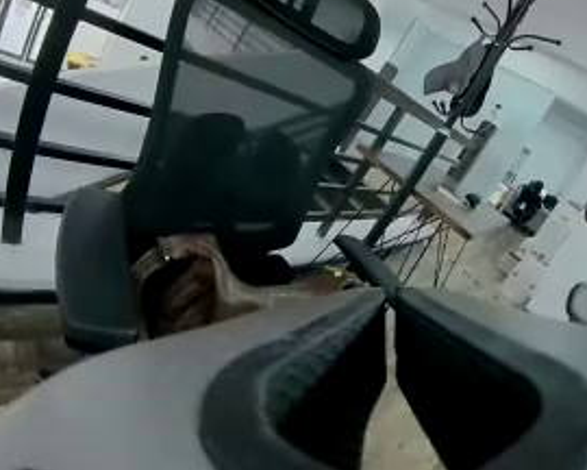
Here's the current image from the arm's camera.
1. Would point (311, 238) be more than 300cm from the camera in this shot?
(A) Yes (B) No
B
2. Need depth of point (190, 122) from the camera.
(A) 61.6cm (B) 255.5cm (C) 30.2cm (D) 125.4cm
A
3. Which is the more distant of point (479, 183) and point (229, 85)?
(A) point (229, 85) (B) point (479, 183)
B
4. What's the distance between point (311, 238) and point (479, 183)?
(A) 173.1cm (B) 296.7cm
B
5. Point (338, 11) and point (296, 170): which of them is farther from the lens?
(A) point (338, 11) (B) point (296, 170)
B
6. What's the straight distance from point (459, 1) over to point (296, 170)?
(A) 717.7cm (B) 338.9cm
B
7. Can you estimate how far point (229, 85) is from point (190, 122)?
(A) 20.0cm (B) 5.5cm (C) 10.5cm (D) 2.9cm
C
